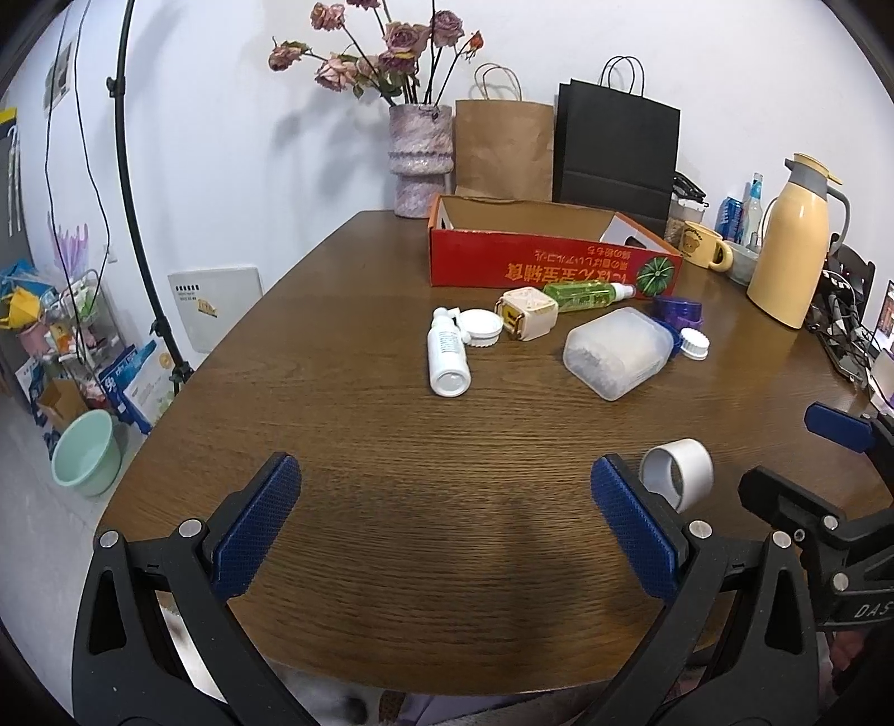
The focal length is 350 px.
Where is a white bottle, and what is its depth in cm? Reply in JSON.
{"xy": [448, 366], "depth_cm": 23.6}
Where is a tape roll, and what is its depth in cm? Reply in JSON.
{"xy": [687, 454], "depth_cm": 14.7}
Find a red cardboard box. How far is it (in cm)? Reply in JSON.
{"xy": [482, 243], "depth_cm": 35.8}
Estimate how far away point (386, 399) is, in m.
0.245
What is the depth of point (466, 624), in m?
0.123
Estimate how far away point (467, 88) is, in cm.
57.2
